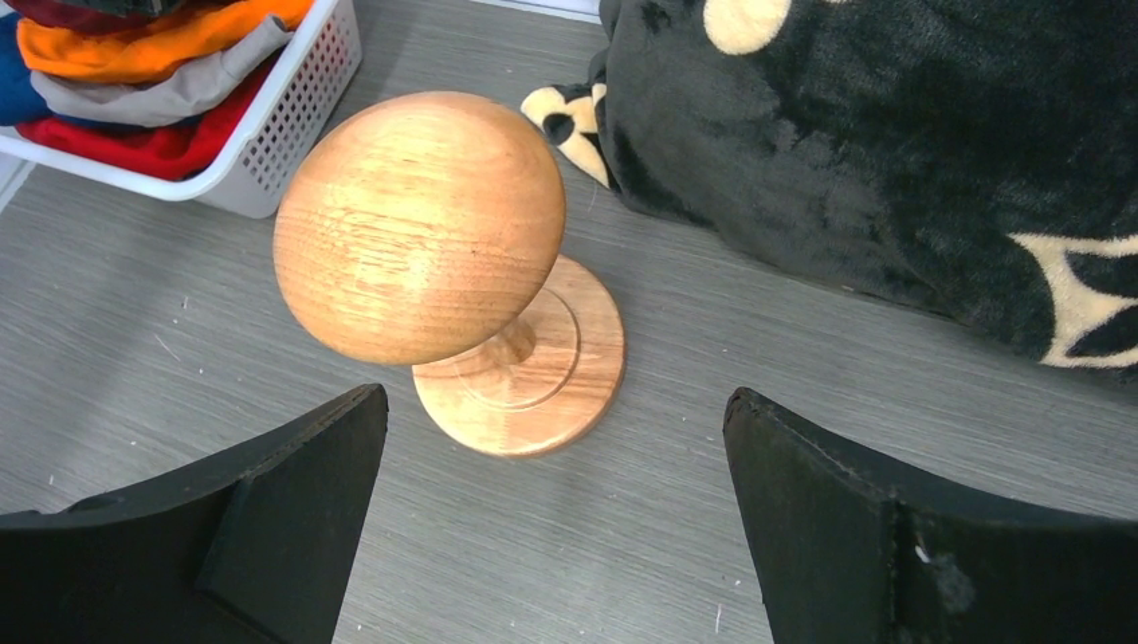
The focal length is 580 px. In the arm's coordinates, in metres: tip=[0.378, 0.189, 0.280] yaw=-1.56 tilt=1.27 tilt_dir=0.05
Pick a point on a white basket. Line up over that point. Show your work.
White basket: at (243, 181)
Going straight down, the gripper lands at: (607, 505)
Offset right in the picture ≈ -0.266 m
Offset up in the picture ≈ 0.233 m
Picture right, in the arm's axes = (cos(yaw), sin(yaw)) = (cos(-1.56), sin(-1.56)) = (0.011, -1.000)
Picture up, in the arm's axes = (-sin(yaw), cos(yaw)) = (1.000, 0.011)
Move = offset right · picture right + offset up · picture up = -0.266 · (0.011, -1.000) + 0.233 · (1.000, 0.011) = (0.230, 0.269) m
New position = tip + move = (0.378, 0.189) + (0.230, 0.269) = (0.608, 0.458) m
Length of the move = √(0.230² + 0.269²) = 0.354 m
Lined up already (within 0.02 m)? 0.354 ≥ 0.02, so no
